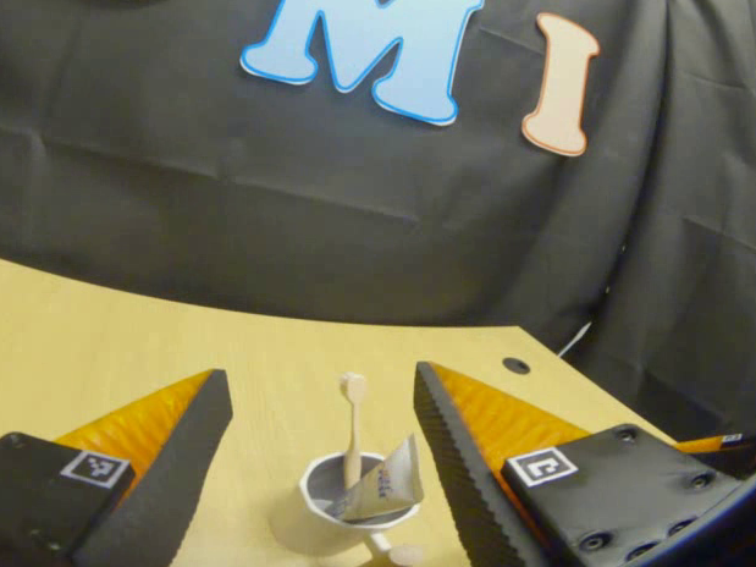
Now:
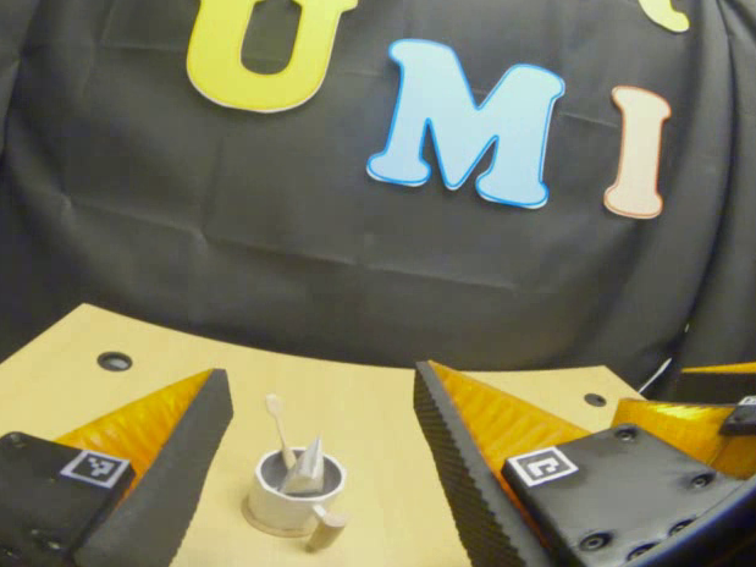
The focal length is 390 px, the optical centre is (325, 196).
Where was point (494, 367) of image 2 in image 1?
[389, 320]
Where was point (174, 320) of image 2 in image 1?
[11, 253]
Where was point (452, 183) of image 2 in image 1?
[343, 85]
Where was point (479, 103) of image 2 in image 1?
[383, 1]
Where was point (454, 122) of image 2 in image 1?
[352, 18]
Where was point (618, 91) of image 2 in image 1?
[544, 17]
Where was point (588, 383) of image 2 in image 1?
[503, 345]
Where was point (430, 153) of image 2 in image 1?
[319, 47]
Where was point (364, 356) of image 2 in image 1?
[224, 296]
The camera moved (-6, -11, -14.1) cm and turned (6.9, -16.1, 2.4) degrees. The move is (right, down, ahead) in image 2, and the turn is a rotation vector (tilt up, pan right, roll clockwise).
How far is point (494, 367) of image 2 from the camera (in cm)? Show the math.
Match in image 1: (389, 320)
Lens distortion: too large to triangulate
Estimated depth ≈ 82.4 cm
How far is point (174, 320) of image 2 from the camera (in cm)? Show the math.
Match in image 1: (11, 253)
Lens distortion: too large to triangulate
Estimated depth ≈ 82.2 cm
